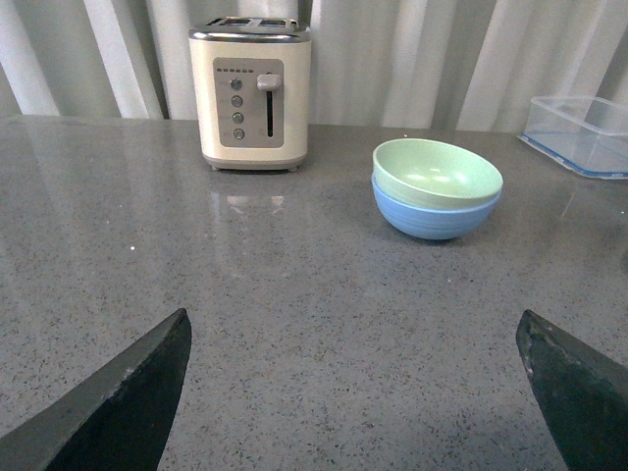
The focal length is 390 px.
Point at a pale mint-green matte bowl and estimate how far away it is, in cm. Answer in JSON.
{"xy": [439, 172], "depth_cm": 48.7}
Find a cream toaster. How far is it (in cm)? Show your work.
Pixel: (252, 93)
Edge pixels: (195, 93), (308, 93)
Apparent size = 308 − 195 = 113 px
Actual size ≈ 14.4 cm
Depth = focal length × actual size ÷ apparent size = 390 × 14.4 ÷ 113 = 49.7 cm
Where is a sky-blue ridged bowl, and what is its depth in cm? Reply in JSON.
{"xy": [432, 221], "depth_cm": 38.8}
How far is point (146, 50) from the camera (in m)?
0.717
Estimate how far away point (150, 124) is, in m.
0.749
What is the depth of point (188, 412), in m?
0.247
